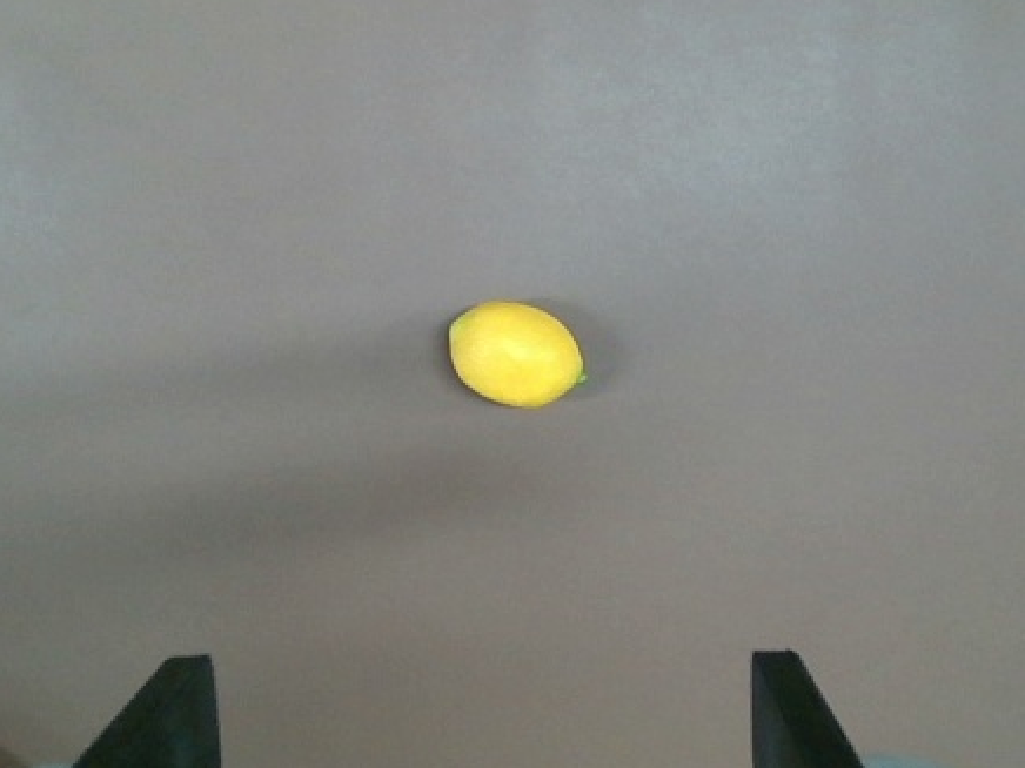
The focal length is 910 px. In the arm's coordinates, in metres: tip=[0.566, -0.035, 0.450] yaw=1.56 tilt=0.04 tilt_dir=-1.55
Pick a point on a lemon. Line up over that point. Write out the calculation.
Lemon: pixel (518, 355)
Spot straight below the gripper: (546, 356)
Error right in the image ≈ -0.017 m
Error up in the image ≈ 0.001 m
Image right, in the arm's axes = (cos(yaw), sin(yaw)) = (cos(1.56), sin(1.56)) = (0.011, 1.000)
Image up, in the arm's axes = (-sin(yaw), cos(yaw)) = (-1.000, 0.011)
Move = error right × image right + error up × image up = -0.017 × (0.011, 1.000) + 0.001 × (-1.000, 0.011) = (-0.001, -0.017) m
Target = tip + move = (0.566, -0.035) + (-0.001, -0.017) = (0.565, -0.052) m
Distance to move = √((-0.001)² + (-0.017)²) = 0.017 m
Already lined up (within 0.02 m)? 0.017 < 0.02, so yes
